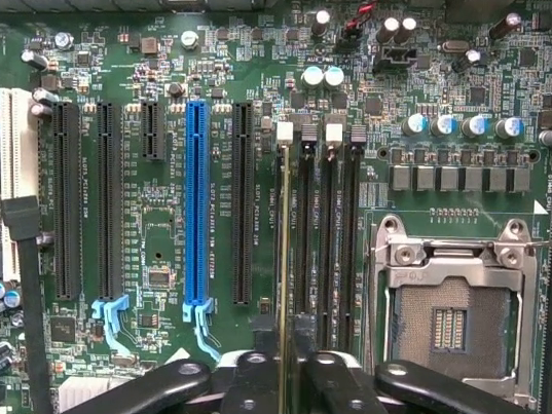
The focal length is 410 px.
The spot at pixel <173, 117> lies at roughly 18.5 centimeters from the camera.
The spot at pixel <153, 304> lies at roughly 19.1 centimeters from the camera.
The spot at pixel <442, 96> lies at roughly 18.3 centimeters from the camera.
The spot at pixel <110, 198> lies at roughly 18.1 centimeters from the camera.
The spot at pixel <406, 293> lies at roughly 18.6 centimeters from the camera.
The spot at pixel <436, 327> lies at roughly 18.7 centimeters from the camera.
